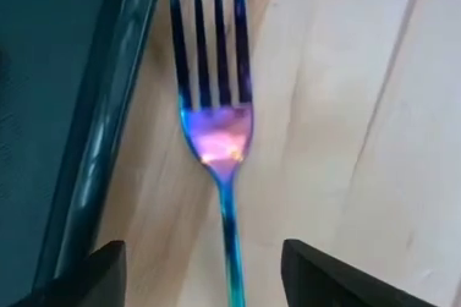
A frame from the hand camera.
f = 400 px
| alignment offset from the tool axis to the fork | 0.2 in to the right, 1.2 in up |
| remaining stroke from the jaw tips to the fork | 1.3 in |
